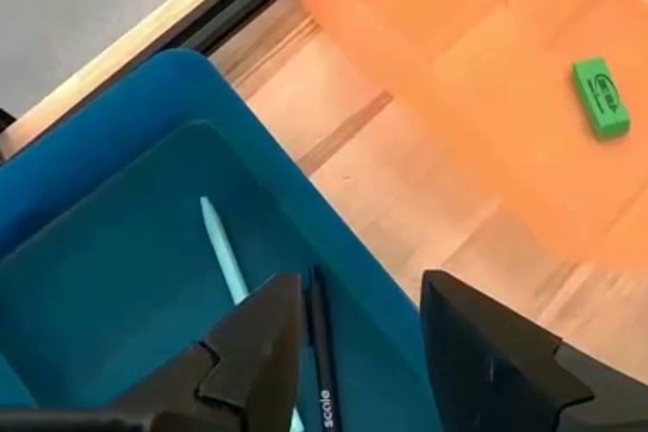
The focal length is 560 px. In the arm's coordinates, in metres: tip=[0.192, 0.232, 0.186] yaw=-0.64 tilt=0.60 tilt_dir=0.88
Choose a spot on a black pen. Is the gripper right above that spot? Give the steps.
Black pen: at (321, 340)
Where the gripper would land: (329, 326)
Gap right in the picture ~ -0.004 m
Gap up in the picture ~ -0.007 m
Picture right, in the arm's axes = (cos(yaw), sin(yaw)) = (cos(-0.64), sin(-0.64)) = (0.802, -0.597)
Picture up, in the arm's axes = (-sin(yaw), cos(yaw)) = (0.597, 0.802)
Move = gap right * picture right + gap up * picture up = -0.004 * (0.802, -0.597) + (-0.007) * (0.597, 0.802) = (-0.007, -0.003) m
New position = tip + move = (0.192, 0.232) + (-0.007, -0.003) = (0.185, 0.229) m
Distance to move = sqrt((-0.007)**2 + (-0.003)**2) = 0.008 m
Lined up (within 0.02 m)? 0.008 < 0.02, so yes
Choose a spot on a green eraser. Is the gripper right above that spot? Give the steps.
Green eraser: at (595, 84)
Where the gripper would land: (329, 326)
Gap right in the picture ~ 0.163 m
Gap up in the picture ~ 0.141 m
Picture right, in the arm's axes = (cos(yaw), sin(yaw)) = (cos(-0.64), sin(-0.64)) = (0.802, -0.597)
Picture up, in the arm's axes = (-sin(yaw), cos(yaw)) = (0.597, 0.802)
Move = gap right * picture right + gap up * picture up = 0.163 * (0.802, -0.597) + 0.141 * (0.597, 0.802) = (0.215, 0.016) m
New position = tip + move = (0.192, 0.232) + (0.215, 0.016) = (0.407, 0.248) m
Distance to move = sqrt(0.215**2 + 0.016**2) = 0.216 m
Lined up (within 0.02 m)? 0.216 >= 0.02, so no
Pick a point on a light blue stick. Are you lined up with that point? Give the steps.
Light blue stick: at (218, 239)
Where the gripper would land: (329, 326)
Gap right in the picture ~ -0.060 m
Gap up in the picture ~ 0.047 m
Picture right, in the arm's axes = (cos(yaw), sin(yaw)) = (cos(-0.64), sin(-0.64)) = (0.802, -0.597)
Picture up, in the arm's axes = (-sin(yaw), cos(yaw)) = (0.597, 0.802)
Move = gap right * picture right + gap up * picture up = -0.060 * (0.802, -0.597) + 0.047 * (0.597, 0.802) = (-0.020, 0.074) m
New position = tip + move = (0.192, 0.232) + (-0.020, 0.074) = (0.172, 0.306) m
Distance to move = sqrt((-0.020)**2 + 0.074**2) = 0.077 m
Lined up (within 0.02 m)? 0.077 >= 0.02, so no
